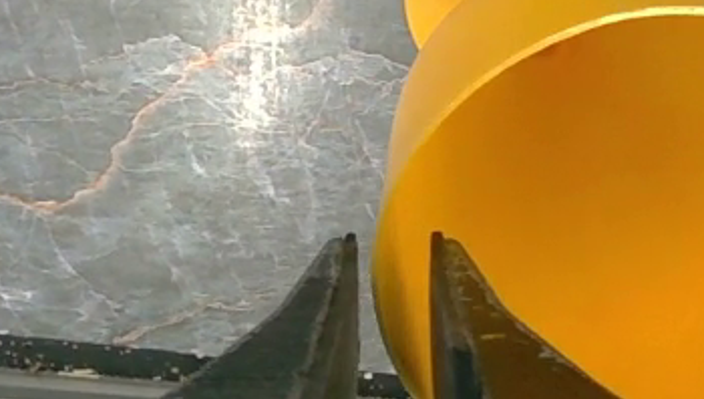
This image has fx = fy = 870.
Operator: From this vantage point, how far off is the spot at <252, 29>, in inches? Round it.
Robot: Maybe 11 inches.
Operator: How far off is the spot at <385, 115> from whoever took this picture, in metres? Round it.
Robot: Somewhere near 0.30 metres.
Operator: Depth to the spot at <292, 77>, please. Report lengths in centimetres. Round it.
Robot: Around 29 centimetres.
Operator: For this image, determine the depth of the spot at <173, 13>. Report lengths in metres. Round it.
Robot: It's 0.28 metres away.
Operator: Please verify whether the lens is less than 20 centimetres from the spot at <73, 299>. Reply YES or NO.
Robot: NO
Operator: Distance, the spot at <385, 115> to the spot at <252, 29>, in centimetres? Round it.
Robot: roughly 5 centimetres
